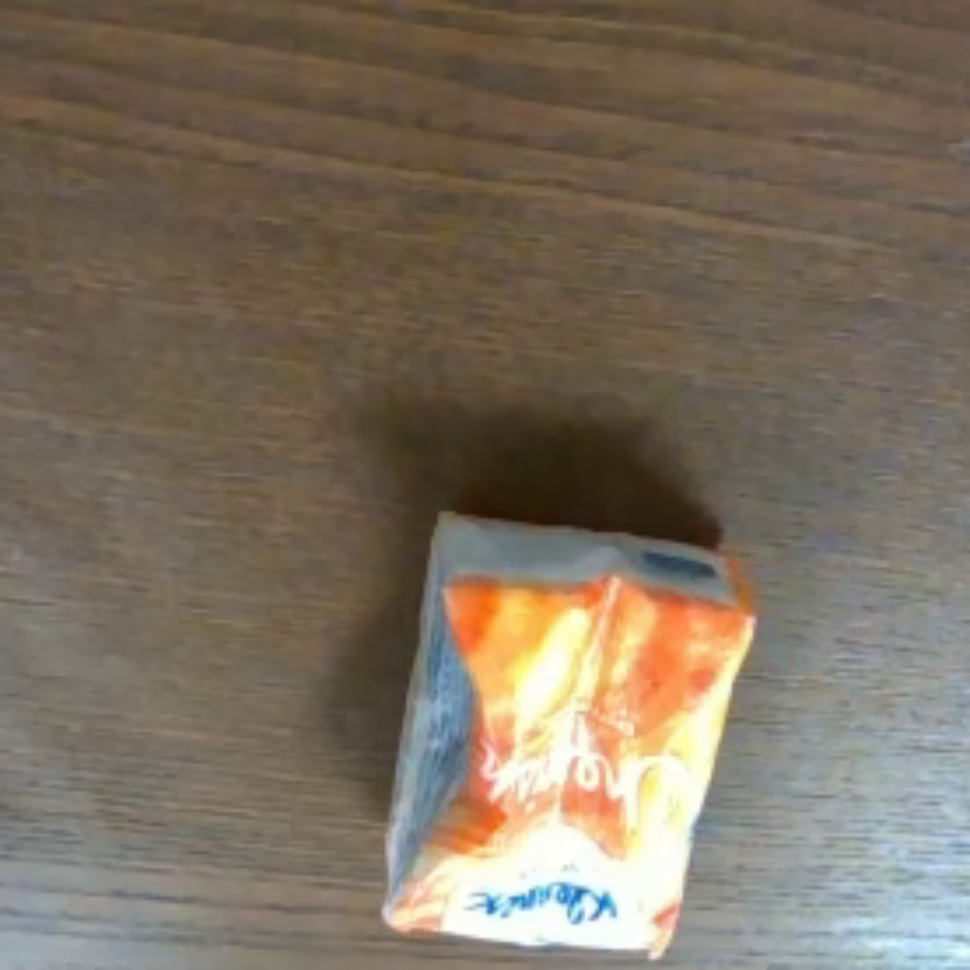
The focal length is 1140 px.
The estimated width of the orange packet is 52 mm.
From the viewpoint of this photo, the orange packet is 175 mm away.
